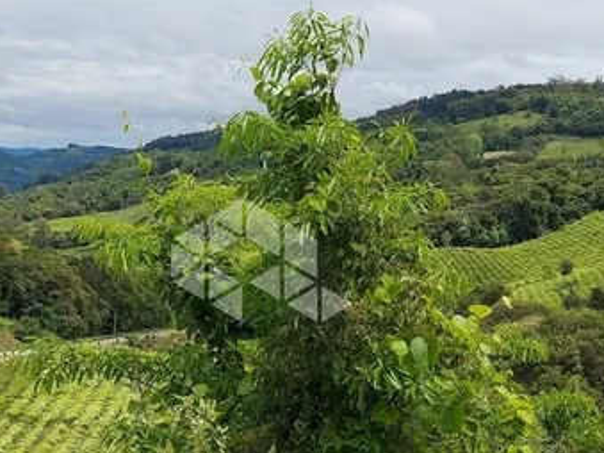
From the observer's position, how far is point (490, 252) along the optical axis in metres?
67.4

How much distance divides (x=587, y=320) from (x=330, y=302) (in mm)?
34686

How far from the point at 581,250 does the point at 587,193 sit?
39.9ft

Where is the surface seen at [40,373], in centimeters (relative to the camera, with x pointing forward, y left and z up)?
(429, 141, -79)

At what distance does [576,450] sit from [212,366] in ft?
6.21

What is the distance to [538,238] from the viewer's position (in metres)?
72.4

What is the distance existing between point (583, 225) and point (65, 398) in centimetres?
4713

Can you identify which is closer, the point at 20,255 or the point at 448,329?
the point at 448,329

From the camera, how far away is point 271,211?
3.91 m

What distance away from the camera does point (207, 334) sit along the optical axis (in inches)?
171

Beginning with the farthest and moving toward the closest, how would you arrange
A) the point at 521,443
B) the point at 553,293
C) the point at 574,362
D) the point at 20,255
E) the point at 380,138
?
the point at 20,255 → the point at 553,293 → the point at 574,362 → the point at 380,138 → the point at 521,443

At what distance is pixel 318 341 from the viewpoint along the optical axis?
383 cm

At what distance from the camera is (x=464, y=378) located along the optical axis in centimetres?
383

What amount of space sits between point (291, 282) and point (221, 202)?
61 cm

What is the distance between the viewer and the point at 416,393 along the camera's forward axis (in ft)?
12.1

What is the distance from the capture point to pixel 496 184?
80416 mm

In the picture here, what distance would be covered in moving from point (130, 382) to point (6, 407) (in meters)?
39.3

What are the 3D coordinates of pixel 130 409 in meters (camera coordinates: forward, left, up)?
(4.16, 0.89, -0.95)

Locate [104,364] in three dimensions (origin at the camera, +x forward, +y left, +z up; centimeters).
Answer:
(431, 107, -75)

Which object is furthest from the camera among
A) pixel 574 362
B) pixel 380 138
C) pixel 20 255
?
pixel 20 255

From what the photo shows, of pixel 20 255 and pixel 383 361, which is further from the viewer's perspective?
pixel 20 255

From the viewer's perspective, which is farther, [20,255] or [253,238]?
[20,255]

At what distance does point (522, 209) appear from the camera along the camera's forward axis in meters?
74.3
